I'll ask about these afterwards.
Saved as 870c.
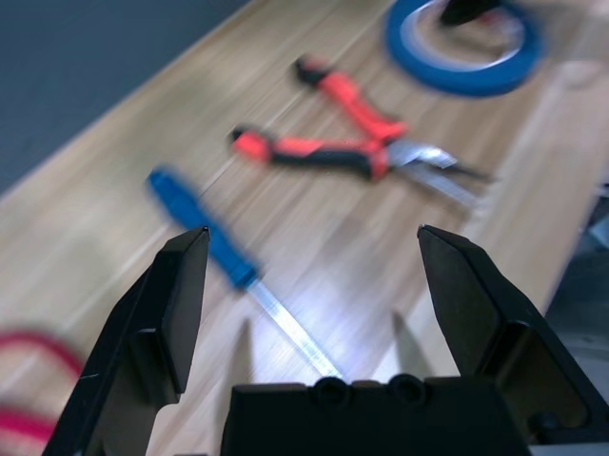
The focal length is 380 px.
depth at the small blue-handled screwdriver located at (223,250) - 18.3 centimeters
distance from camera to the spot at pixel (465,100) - 23.6 centimeters
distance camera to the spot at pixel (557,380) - 7.1 centimeters
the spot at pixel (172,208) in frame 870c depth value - 19.9 centimeters
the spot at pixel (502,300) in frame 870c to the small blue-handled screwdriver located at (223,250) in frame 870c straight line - 13.1 centimeters
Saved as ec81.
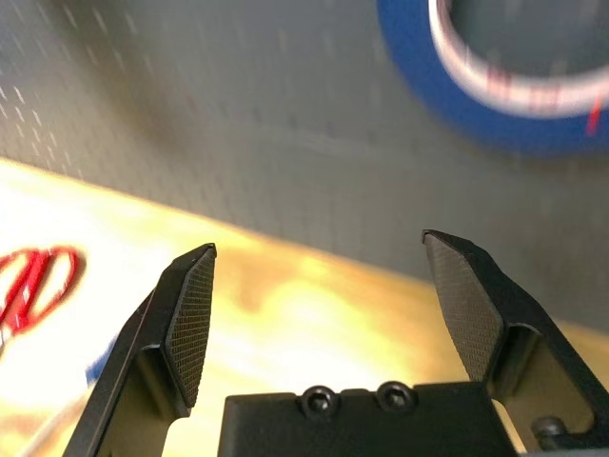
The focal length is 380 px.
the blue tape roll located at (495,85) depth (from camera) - 16.1 centimeters
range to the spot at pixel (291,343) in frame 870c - 16.8 centimeters
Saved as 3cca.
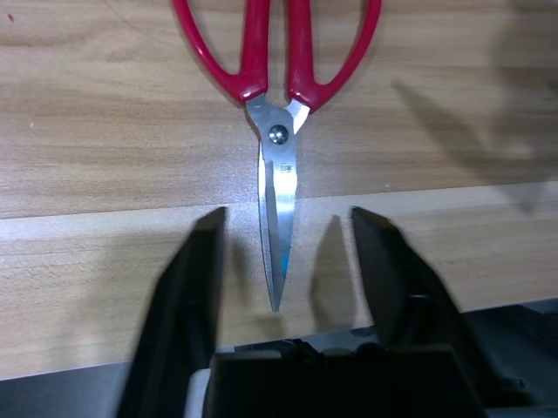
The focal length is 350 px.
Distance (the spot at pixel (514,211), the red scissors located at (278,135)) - 11.2 centimeters
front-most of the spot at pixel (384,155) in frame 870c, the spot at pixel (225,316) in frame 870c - the spot at pixel (225,316) in frame 870c
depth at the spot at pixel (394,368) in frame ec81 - 26.5 centimeters
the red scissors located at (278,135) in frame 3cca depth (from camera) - 13.1 centimeters
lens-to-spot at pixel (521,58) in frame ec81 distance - 15.0 centimeters
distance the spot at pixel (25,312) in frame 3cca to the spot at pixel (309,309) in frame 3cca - 10.0 centimeters
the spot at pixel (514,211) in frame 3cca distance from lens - 15.1 centimeters
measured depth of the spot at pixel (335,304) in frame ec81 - 29.4 centimeters
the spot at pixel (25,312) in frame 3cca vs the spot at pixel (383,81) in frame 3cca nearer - the spot at pixel (25,312) in frame 3cca
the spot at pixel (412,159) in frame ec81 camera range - 21.1 centimeters
